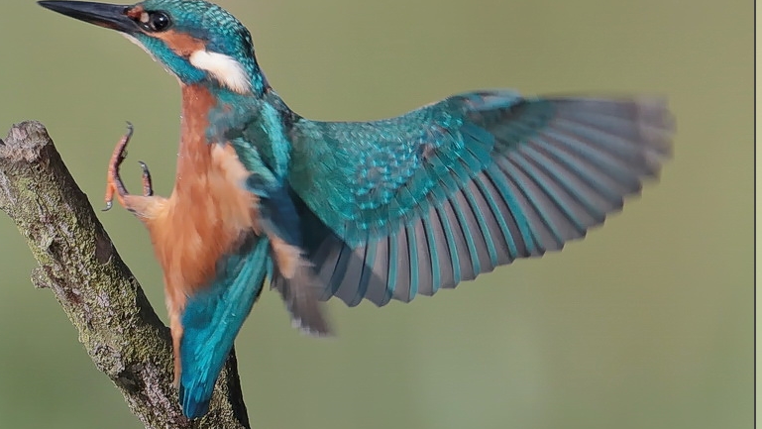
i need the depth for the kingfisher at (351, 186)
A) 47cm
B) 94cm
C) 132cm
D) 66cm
A) 47cm
